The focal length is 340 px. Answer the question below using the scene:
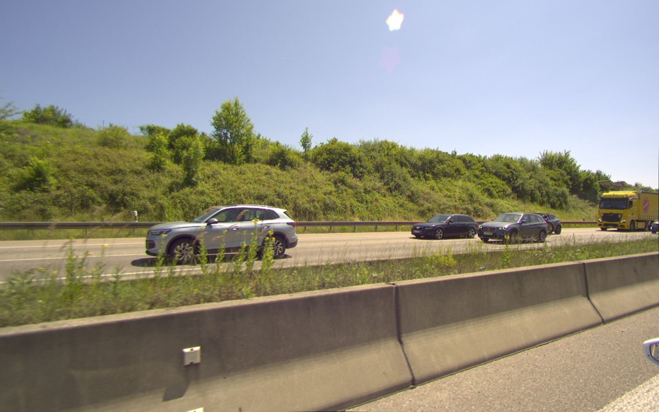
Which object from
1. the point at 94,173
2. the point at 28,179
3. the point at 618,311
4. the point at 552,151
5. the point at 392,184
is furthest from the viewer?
the point at 552,151

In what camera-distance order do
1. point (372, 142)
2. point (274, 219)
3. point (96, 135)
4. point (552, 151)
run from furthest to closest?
point (552, 151)
point (372, 142)
point (96, 135)
point (274, 219)

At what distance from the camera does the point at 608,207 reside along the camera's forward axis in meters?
34.0

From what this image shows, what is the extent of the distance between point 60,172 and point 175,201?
7109 mm

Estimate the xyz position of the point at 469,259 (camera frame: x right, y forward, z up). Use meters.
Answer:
(2.14, 5.30, -0.77)

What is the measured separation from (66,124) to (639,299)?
36.5 meters

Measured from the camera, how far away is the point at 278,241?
1073cm

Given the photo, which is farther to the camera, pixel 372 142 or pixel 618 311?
pixel 372 142

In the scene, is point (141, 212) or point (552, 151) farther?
point (552, 151)

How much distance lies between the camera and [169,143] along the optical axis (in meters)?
28.1

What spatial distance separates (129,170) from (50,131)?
9257 millimetres

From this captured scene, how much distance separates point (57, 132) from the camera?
26425 millimetres

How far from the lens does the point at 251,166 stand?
97.6 ft

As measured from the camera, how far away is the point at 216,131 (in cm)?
3245

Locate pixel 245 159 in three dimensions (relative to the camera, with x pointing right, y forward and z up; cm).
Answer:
(-823, 3223, 445)

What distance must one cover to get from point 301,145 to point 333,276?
34295 millimetres

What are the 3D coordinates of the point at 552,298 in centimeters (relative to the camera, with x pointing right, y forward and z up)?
(286, 439, -112)

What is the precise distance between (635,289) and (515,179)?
161ft

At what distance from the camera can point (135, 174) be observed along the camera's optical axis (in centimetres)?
2299

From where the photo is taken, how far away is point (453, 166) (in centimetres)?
4396

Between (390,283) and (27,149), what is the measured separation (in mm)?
27647

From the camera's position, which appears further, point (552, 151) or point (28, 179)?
point (552, 151)

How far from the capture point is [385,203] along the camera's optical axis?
104 ft
